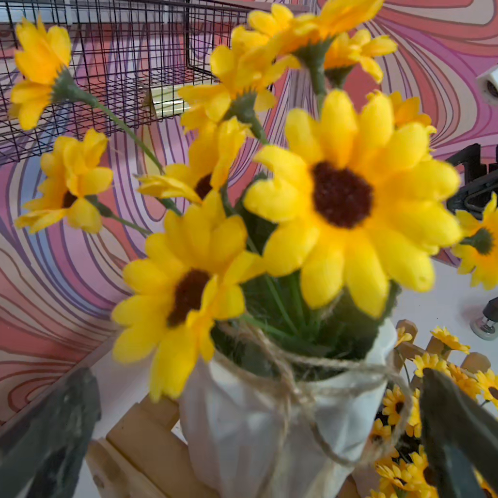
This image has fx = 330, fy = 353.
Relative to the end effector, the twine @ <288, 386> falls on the right.
